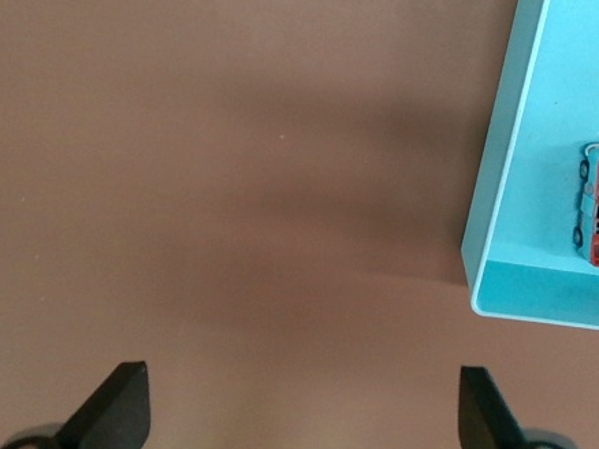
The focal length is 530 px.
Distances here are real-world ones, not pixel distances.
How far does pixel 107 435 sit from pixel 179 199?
43.6 centimetres

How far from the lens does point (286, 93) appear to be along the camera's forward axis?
0.504m

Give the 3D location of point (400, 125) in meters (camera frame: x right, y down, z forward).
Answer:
(0.098, -0.097, 0.505)

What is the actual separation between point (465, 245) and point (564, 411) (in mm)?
261

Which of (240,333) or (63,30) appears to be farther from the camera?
(240,333)

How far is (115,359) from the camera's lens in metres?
0.633

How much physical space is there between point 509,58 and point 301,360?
389 millimetres

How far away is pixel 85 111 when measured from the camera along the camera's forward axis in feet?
1.736

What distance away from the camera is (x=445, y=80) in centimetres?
48.6

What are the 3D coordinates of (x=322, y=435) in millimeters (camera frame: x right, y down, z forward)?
(28, 251, 648)

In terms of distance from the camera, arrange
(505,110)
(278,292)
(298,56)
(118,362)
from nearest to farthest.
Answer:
(505,110), (298,56), (278,292), (118,362)

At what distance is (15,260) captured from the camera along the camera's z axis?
0.597 m

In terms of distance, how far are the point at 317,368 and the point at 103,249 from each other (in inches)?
10.58

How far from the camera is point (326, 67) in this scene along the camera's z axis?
0.492 m

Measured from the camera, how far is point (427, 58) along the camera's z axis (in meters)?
0.480

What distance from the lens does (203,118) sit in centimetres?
52.0

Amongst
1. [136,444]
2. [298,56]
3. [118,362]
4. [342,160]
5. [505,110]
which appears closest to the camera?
[136,444]

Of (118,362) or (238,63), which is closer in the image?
(238,63)

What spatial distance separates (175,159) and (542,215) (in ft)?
1.240

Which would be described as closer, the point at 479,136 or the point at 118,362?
the point at 479,136

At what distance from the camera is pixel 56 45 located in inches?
20.01

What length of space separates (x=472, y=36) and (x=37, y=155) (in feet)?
1.455

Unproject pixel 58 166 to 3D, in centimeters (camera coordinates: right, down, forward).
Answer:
(-24.3, -6.0, 55.2)
